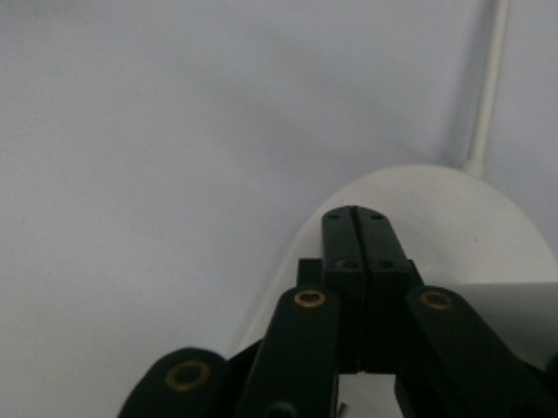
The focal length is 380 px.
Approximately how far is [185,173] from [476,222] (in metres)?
0.105

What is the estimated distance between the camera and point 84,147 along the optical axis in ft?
0.464

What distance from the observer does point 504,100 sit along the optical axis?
0.163 metres

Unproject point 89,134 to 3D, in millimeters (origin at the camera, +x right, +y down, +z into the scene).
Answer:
(-68, -27, 142)

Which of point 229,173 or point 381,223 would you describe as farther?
point 229,173

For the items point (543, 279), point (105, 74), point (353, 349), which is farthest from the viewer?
point (105, 74)

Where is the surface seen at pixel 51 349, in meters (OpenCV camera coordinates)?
(-0.073, 0.045, 0.128)

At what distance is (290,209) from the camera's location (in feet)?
0.471

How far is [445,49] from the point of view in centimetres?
16.5

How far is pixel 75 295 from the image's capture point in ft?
0.432

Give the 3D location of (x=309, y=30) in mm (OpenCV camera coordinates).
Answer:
(13, -76, 159)

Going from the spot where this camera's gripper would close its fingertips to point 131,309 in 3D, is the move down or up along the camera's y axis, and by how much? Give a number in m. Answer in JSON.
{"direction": "down", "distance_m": 0.027}

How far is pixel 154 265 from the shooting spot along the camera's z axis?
5.34 inches

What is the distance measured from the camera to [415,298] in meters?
0.069

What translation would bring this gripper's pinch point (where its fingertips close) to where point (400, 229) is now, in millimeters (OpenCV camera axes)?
(21, 0, 10)

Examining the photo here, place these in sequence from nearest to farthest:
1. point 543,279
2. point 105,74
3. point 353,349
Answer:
point 353,349 < point 543,279 < point 105,74

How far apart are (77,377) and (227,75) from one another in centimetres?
11.8

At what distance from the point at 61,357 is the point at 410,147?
0.147 metres

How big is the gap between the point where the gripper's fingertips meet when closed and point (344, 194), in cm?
1.1

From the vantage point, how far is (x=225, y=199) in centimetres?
14.2

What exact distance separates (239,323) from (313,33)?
0.120 m

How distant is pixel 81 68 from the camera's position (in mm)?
147

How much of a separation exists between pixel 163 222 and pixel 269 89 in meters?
0.066

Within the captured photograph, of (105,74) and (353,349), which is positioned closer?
(353,349)

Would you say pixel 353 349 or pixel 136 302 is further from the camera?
pixel 136 302

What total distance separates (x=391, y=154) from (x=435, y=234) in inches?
1.72

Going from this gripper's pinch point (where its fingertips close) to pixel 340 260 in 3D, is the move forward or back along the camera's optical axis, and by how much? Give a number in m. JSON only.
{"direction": "back", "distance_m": 0.033}
